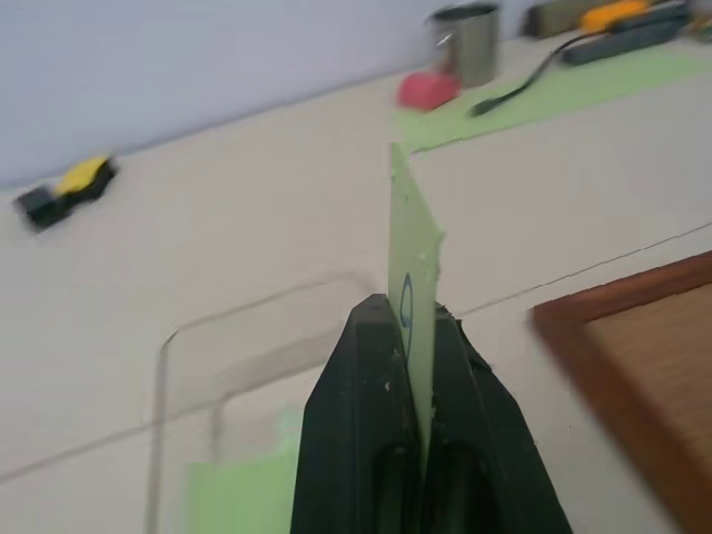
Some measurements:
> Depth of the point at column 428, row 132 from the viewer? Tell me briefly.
Looking through the camera, the point at column 428, row 132 is about 43.8 cm away.
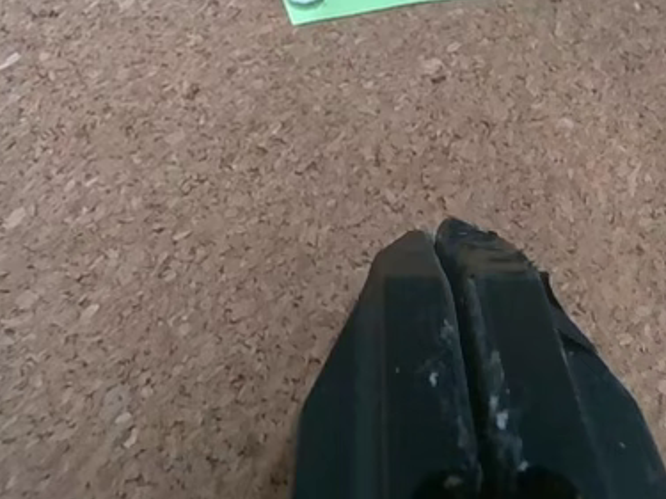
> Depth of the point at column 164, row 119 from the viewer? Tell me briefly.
Looking through the camera, the point at column 164, row 119 is about 12.1 cm away.
